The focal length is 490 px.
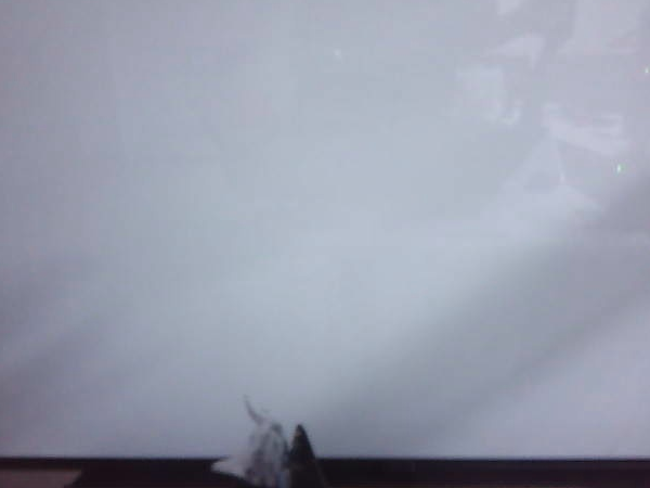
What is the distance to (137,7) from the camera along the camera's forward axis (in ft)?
1.237

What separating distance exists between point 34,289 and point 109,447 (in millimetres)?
179

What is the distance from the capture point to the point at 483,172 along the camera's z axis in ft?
1.324

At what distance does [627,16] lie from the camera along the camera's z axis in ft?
1.206

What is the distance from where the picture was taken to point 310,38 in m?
0.382

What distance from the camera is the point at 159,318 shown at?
45.5 cm

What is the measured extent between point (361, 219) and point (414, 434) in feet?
0.767

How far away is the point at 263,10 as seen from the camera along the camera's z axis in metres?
0.375

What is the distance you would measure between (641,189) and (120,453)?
1.784 ft

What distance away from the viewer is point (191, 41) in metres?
0.384

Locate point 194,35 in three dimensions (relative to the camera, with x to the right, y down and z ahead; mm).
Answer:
(-100, -160, 382)

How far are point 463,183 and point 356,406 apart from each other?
0.239 meters

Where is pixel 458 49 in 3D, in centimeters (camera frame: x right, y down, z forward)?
(10.3, -15.0, 38.0)

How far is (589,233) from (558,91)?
123 mm

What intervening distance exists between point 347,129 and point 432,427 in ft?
1.002

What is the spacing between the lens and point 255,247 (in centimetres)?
42.9

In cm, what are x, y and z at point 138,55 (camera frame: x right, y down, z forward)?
(-14.6, -14.7, 38.9)

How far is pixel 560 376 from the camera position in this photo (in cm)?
46.9
